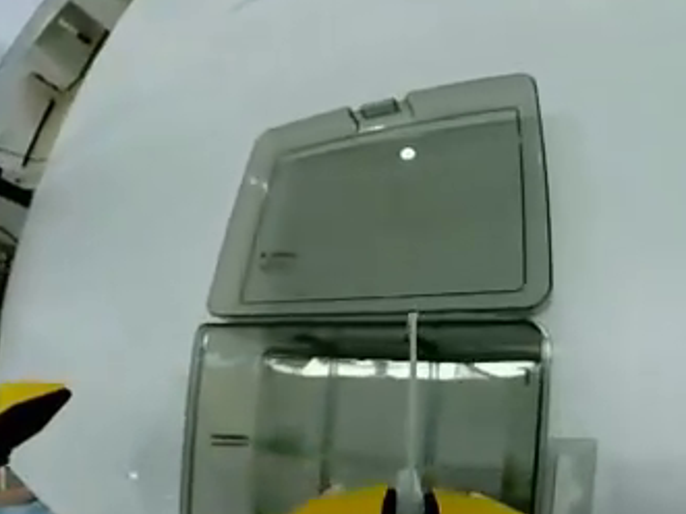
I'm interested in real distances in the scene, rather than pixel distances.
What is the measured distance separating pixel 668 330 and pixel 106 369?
1.273 ft

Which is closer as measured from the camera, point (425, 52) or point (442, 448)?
point (442, 448)

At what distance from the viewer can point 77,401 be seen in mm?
344

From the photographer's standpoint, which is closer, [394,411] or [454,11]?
[394,411]

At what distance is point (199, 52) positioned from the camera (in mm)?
438

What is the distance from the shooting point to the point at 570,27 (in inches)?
8.36

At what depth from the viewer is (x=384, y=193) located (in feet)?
0.676

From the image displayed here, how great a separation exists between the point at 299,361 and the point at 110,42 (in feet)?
2.790

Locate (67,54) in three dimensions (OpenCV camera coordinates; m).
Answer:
(-2.878, -2.082, 3.493)

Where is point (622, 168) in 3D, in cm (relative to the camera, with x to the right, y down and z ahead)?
(12.8, -4.4, 17.2)

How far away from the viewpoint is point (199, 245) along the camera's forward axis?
305 mm

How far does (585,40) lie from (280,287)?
219mm

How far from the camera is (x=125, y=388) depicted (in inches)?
12.00

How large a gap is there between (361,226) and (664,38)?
0.206 m

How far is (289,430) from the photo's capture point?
214mm

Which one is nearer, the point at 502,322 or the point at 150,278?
the point at 502,322

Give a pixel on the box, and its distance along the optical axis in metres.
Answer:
(226, 434), 0.209 metres

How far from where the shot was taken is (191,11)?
0.523m

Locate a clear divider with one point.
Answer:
(413, 386)
